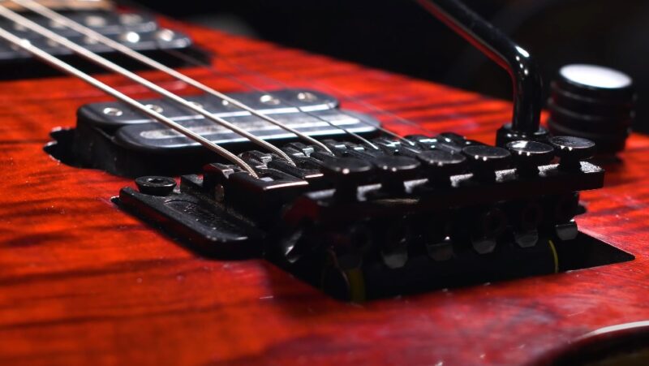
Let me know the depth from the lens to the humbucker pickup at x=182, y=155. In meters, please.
About 0.301 meters

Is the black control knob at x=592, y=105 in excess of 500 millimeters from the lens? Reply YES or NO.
NO

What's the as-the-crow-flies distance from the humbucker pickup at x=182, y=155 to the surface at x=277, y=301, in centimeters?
About 6.4 centimeters

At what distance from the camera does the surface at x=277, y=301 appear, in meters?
About 0.247 meters

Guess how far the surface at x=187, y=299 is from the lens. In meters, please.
About 0.245 meters

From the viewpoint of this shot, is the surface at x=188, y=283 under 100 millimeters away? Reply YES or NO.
NO

